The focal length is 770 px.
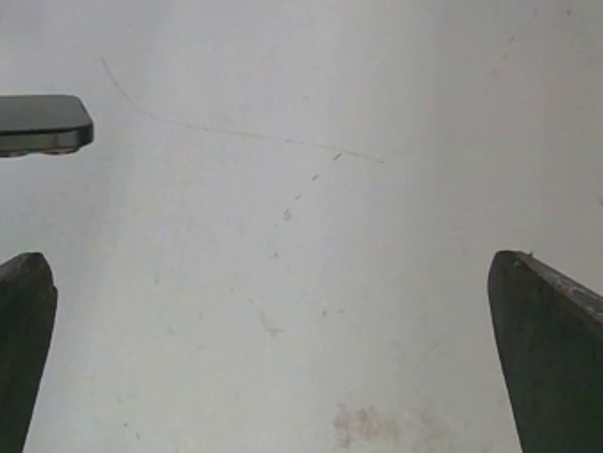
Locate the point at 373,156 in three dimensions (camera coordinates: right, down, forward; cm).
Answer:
(4.0, -4.0, 44.0)

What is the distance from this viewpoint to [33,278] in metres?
0.136

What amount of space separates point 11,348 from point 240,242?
0.275 metres

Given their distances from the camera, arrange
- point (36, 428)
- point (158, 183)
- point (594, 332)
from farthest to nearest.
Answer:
point (158, 183) > point (36, 428) > point (594, 332)

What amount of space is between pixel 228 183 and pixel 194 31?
0.090m

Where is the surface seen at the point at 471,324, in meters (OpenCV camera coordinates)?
(0.094, 0.054, 0.435)

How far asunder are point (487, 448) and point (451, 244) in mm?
111

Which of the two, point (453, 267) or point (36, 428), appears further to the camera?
point (453, 267)

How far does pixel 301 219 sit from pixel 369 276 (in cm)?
4.8

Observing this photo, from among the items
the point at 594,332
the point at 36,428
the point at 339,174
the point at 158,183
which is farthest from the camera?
the point at 339,174

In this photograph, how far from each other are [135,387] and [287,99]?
0.578 ft

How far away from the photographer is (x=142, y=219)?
15.17 inches

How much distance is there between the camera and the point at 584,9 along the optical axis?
52.7cm

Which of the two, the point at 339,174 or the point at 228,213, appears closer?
the point at 228,213

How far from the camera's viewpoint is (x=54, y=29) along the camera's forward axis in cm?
39.5

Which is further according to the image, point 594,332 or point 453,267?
point 453,267

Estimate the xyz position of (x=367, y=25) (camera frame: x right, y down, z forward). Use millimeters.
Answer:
(40, -122, 462)

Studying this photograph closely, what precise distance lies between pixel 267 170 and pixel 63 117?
0.147 m

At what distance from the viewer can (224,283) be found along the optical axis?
1.286 ft

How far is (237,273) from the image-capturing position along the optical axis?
0.395m

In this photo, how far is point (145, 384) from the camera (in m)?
0.366

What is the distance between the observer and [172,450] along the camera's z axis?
1.193 feet

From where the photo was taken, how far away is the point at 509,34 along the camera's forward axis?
498mm
